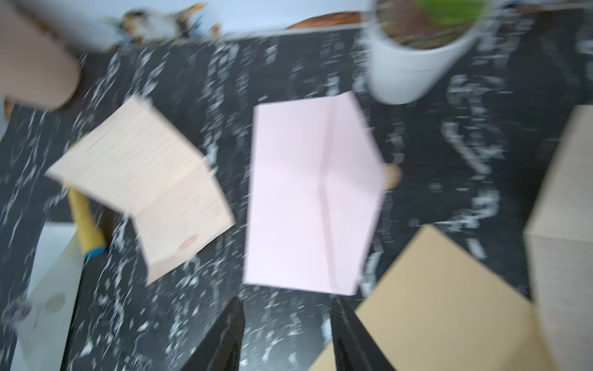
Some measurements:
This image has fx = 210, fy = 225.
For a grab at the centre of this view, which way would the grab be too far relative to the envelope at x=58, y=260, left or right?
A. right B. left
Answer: A. right
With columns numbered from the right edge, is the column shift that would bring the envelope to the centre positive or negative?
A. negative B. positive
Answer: A. negative
